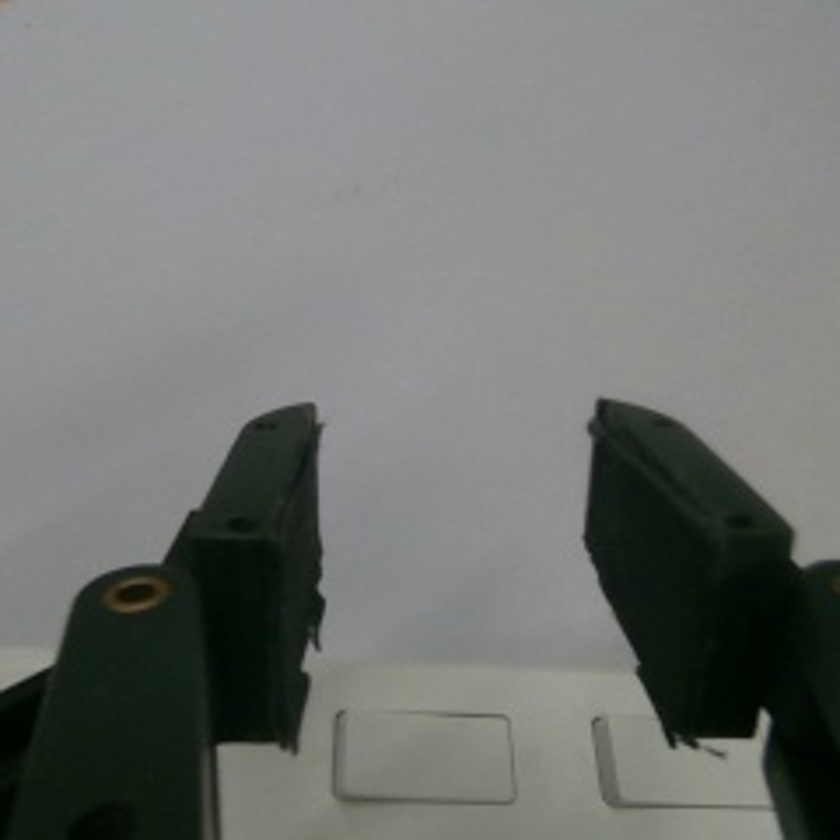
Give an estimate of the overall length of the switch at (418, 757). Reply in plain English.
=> From one end to the other, the switch at (418, 757) is roughly 29 millimetres.
